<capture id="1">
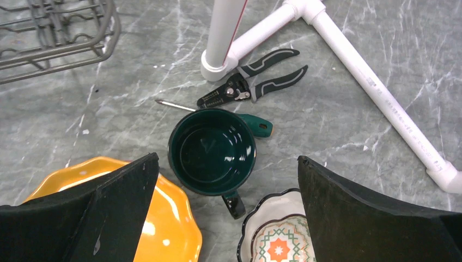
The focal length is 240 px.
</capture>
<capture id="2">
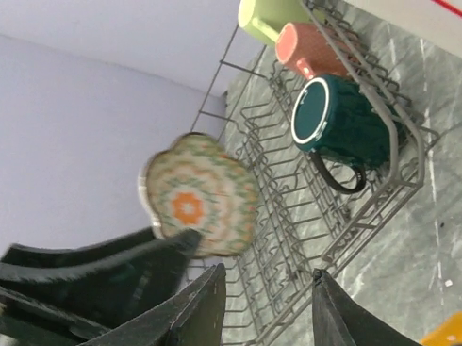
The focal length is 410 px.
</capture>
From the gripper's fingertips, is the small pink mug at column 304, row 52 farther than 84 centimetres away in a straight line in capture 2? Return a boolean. false
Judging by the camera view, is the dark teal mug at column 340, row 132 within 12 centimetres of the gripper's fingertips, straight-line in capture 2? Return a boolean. false
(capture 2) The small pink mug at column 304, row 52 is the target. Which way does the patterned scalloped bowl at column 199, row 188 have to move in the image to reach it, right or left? right
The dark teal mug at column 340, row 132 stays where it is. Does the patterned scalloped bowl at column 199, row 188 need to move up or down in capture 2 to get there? up
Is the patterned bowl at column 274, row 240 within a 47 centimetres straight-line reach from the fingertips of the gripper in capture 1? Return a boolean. true
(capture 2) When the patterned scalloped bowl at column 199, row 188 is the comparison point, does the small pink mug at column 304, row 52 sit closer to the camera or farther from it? farther
